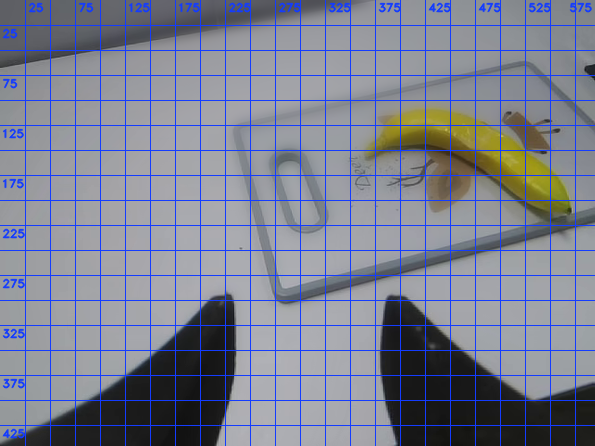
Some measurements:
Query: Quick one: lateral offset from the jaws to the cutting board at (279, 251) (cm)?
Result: About 2.2 cm to the left.
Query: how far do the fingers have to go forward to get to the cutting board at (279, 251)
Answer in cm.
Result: 26.1 cm in the pointing direction.
